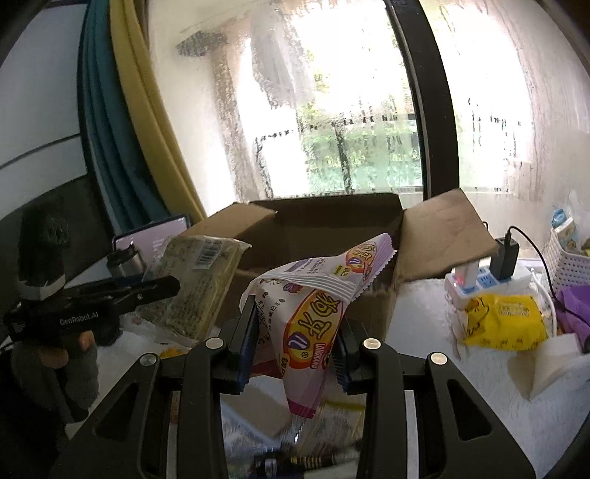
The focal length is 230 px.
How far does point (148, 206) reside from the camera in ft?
1.653

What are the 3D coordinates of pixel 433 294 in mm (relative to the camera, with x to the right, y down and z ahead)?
(248, 95, 340)

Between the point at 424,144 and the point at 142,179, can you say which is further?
the point at 142,179

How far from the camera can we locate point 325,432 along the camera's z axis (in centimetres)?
17.3

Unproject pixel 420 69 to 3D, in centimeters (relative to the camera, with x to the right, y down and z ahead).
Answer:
(23.7, -32.1, 28.1)

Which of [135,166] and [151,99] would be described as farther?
[135,166]

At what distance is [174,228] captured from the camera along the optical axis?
50.5cm

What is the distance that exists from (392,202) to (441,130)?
19.5 centimetres

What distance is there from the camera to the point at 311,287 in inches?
3.81

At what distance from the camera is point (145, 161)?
1.526 feet

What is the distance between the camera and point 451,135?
31.5 centimetres

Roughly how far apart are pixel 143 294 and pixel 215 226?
0.298 meters

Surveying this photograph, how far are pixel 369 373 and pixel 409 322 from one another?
293mm

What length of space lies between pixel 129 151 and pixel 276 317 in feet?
1.920

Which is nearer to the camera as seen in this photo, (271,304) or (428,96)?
(271,304)

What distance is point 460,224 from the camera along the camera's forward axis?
21.4 centimetres

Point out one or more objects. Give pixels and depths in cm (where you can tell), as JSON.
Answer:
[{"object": "white basket", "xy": [568, 262]}, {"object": "charger", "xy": [507, 258]}, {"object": "folded tissue", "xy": [546, 365]}, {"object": "open cardboard box", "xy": [325, 217], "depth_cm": 43.6}, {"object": "yellow packet", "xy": [505, 321]}]

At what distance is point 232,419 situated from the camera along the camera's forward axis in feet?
0.688
